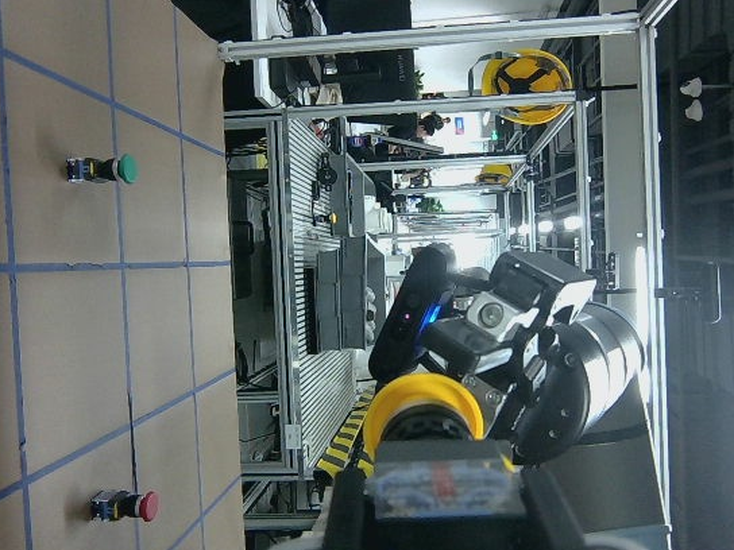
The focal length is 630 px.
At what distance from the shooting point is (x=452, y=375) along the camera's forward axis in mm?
244

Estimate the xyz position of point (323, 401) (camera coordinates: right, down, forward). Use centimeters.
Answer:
(-17.0, 49.0, 243.4)

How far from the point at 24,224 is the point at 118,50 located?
0.360 m

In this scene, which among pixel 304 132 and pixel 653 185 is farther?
pixel 304 132

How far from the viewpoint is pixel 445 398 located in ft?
0.636

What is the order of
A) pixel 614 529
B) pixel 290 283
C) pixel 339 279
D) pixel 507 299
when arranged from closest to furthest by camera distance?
pixel 507 299, pixel 614 529, pixel 290 283, pixel 339 279

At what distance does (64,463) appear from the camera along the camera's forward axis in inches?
30.80

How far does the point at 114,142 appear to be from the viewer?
93.7cm

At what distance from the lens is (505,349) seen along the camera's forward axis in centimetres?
24.0

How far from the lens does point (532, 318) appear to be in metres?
0.239

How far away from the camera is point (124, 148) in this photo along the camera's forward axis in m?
0.967

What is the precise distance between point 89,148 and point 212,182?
45.5 centimetres

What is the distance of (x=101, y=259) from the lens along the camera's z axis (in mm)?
889

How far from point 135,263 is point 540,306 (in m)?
0.856

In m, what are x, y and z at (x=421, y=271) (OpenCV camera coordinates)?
(0.031, -0.002, 0.354)

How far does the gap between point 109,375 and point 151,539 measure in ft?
0.968

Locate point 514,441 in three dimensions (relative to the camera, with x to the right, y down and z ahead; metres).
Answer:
(0.068, 0.077, 0.286)

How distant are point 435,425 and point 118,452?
2.771 ft

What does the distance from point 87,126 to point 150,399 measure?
428 mm

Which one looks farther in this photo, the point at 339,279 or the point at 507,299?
the point at 339,279

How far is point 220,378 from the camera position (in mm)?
1319

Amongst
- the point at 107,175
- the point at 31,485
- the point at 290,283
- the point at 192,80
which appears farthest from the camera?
the point at 290,283

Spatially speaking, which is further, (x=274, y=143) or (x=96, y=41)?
(x=274, y=143)
